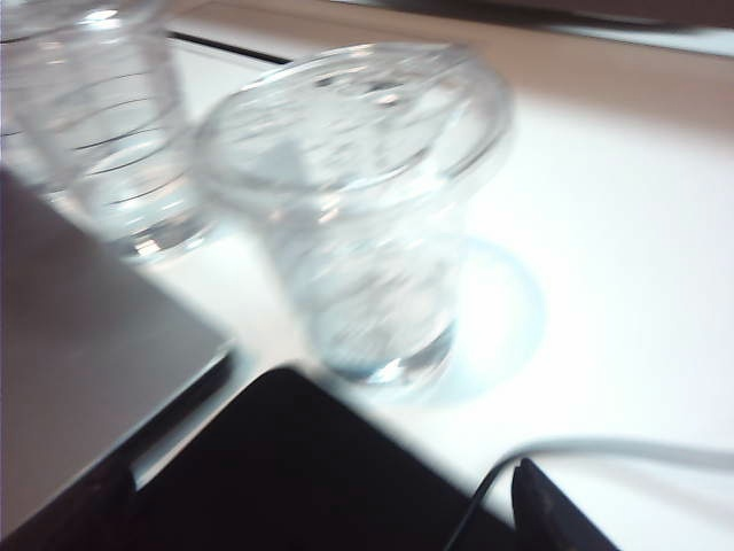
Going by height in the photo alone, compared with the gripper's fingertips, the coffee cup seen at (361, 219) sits higher.
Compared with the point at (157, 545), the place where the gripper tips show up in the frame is higher.
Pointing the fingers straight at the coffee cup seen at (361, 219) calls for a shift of 0.4 cm to the right and 1.8 cm up.
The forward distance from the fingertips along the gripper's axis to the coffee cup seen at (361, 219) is 7.1 cm.
